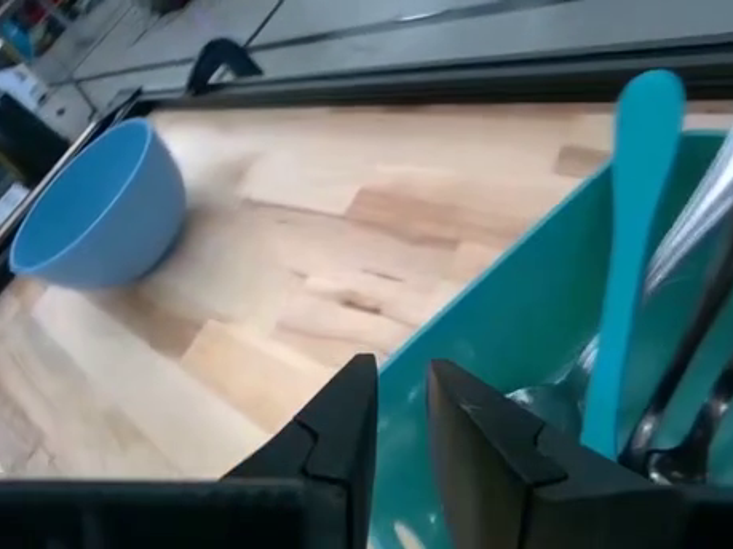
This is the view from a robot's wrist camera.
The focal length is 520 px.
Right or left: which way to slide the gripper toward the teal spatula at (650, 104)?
right
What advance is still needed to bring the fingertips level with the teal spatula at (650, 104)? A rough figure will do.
0.07 m
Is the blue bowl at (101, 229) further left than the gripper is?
yes
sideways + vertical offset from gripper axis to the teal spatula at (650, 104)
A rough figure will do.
0.08 m right / 0.05 m up
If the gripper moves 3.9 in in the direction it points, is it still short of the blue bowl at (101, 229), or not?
yes
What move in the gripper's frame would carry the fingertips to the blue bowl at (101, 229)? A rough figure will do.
0.18 m left / 0.03 m down / 0.24 m forward
